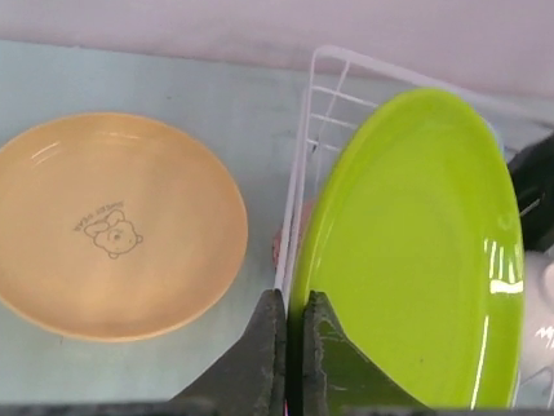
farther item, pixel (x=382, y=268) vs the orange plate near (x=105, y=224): The orange plate near (x=105, y=224)
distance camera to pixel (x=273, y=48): 22.8 in
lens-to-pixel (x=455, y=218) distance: 8.1 in
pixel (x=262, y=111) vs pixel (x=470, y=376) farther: Pixel (x=262, y=111)
